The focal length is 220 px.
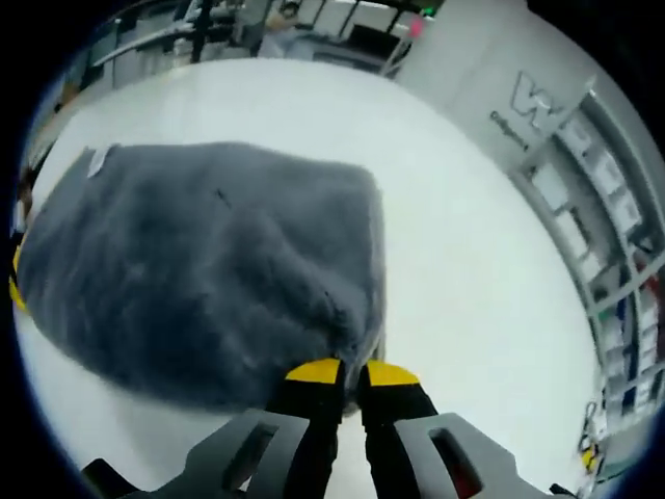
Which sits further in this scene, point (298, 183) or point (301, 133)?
point (301, 133)

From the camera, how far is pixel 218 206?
0.406 ft

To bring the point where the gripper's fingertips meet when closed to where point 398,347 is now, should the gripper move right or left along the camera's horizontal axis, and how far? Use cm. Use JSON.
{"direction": "right", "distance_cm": 2.6}

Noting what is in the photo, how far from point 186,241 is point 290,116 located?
0.787 feet

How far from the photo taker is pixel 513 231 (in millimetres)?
359

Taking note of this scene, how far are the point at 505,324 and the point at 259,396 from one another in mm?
261

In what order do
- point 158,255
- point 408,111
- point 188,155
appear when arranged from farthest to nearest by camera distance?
point 408,111, point 188,155, point 158,255

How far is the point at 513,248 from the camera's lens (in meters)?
0.314

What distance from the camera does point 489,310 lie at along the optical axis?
204 mm

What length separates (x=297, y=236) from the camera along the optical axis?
0.445ft

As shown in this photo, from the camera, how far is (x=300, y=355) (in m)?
0.108

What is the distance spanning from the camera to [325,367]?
93 mm

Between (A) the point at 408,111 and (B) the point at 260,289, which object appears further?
(A) the point at 408,111

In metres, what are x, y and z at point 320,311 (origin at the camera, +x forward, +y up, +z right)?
(0.117, -0.028, -0.014)

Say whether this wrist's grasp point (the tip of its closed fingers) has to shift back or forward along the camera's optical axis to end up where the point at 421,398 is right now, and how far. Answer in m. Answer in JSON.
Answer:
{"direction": "back", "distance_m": 0.058}

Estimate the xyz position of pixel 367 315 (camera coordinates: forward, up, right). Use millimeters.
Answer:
(126, -33, 12)

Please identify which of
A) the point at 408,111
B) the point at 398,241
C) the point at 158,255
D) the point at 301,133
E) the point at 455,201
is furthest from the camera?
the point at 408,111

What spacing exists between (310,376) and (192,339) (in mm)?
66

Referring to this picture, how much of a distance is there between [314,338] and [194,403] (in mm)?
81

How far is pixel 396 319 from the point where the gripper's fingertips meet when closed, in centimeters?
4.0

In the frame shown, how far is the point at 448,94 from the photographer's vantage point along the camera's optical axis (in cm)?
175.4

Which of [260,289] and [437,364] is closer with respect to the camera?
[260,289]

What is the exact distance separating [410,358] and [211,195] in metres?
0.180

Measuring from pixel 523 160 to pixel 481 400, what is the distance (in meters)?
2.298

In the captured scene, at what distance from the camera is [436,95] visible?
1.851 m

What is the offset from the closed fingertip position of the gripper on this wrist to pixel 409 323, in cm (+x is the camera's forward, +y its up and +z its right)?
(3.1, 0.6, 3.7)

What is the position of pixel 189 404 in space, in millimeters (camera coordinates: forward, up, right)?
(76, -79, -84)
